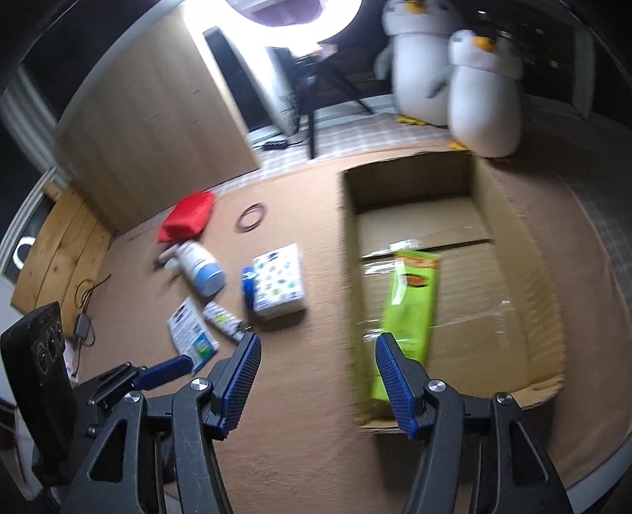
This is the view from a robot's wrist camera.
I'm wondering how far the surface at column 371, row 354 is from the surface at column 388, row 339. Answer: It's about 11.2 cm.
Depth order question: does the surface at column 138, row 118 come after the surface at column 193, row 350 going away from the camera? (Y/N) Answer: Y
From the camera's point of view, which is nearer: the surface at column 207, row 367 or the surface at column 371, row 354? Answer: Closer: the surface at column 371, row 354
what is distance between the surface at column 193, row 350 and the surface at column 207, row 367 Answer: Roughly 3.2 cm.
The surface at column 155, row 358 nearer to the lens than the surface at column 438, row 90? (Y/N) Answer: N
